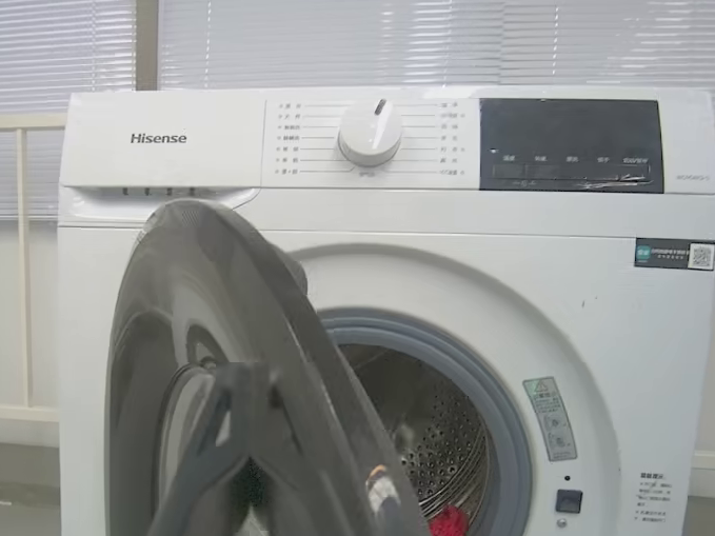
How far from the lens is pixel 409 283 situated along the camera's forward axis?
0.487 meters

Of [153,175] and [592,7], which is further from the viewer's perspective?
[592,7]

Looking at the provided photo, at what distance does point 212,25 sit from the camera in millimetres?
1300

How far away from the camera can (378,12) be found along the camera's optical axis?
1.330 metres

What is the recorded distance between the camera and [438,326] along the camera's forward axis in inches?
19.32

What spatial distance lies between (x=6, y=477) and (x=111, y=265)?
105.5 centimetres

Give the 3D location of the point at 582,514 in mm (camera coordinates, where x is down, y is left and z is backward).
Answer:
(231, -209, -496)

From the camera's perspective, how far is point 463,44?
1.345 m

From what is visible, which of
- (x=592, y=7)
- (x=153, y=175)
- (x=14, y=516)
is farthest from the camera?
(x=592, y=7)

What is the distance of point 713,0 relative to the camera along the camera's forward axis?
1364mm

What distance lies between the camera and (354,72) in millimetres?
1327

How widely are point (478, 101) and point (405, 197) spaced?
100mm

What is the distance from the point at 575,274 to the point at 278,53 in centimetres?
106.4

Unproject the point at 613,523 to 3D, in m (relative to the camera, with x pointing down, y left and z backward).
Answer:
(0.232, -0.230, -0.483)

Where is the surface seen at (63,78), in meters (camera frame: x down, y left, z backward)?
(-0.501, 0.755, -1.258)

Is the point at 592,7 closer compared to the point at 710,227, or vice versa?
the point at 710,227

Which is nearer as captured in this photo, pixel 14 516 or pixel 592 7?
pixel 14 516

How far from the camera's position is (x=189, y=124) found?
48.6cm

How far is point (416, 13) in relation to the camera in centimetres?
133.6

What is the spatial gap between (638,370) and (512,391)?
0.102 m

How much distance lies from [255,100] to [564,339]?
1.157 ft

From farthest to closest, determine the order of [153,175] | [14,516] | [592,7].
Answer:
[592,7], [14,516], [153,175]

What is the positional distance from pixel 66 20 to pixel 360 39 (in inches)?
29.61
